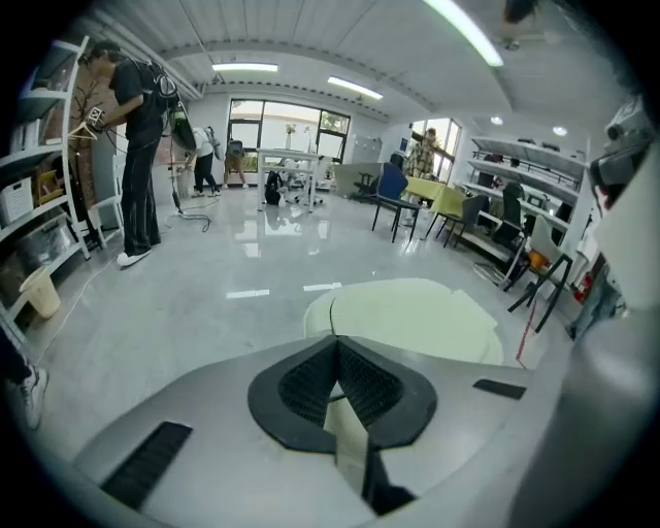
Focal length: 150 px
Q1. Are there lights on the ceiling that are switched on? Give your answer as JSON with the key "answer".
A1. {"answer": "yes"}

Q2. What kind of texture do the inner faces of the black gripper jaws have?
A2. They have a fine, grid-like textured surface.

Q3. Estimate the camera's range to the blue chair at column 392, row 202. [centimeters] Answer in JSON.
A3. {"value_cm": 151.9}

Q4. how far is it the blue chair at column 392, row 202 to the glossy grey floor at column 205, row 298
[centimeters] Answer in JSON.
A4. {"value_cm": 171.2}

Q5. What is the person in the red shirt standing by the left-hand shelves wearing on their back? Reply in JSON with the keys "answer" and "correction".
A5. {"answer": "a backpack", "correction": "the person's shirt is black, not red"}

